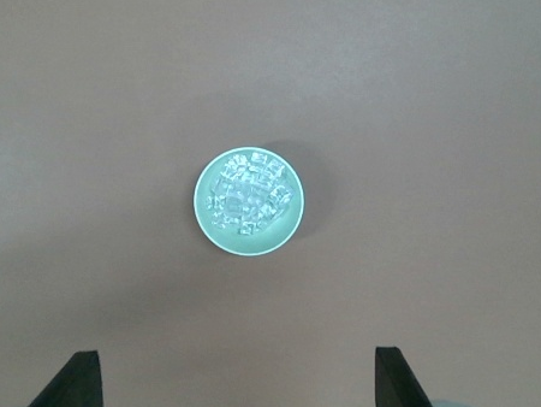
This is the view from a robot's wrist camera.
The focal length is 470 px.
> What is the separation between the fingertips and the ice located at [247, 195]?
0.436 m
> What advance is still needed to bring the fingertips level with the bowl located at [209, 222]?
0.429 m
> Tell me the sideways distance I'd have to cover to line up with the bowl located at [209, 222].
left 0.061 m
